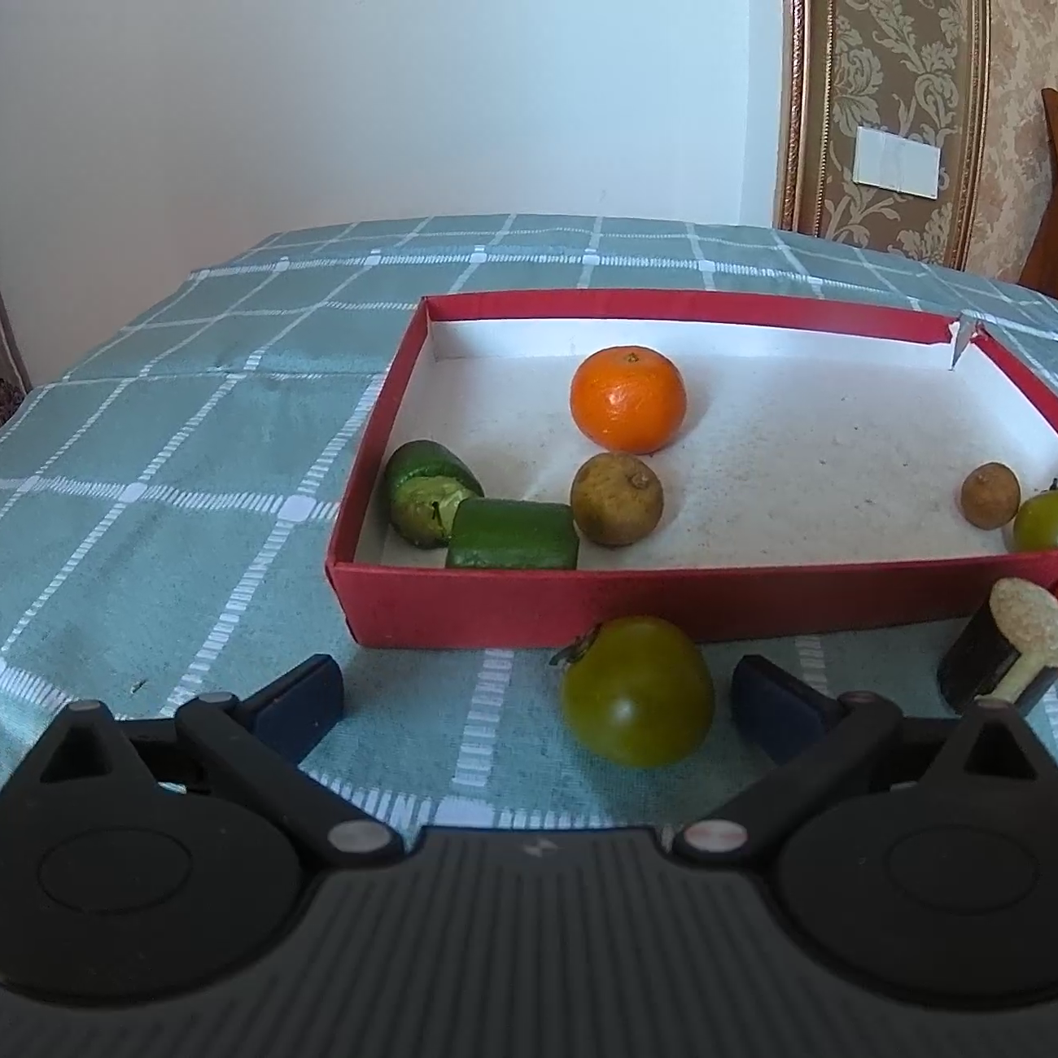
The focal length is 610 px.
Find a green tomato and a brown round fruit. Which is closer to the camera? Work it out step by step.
Green tomato: pixel (638, 684), depth: about 12.4 cm
Brown round fruit: pixel (616, 497), depth: about 17.6 cm
Depths: 12.4 < 17.6
Closer to the camera: green tomato
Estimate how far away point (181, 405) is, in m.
0.281
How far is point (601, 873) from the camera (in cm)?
5.5
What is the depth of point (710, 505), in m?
0.207
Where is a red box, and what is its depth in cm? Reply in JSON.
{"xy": [769, 365], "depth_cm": 29.0}
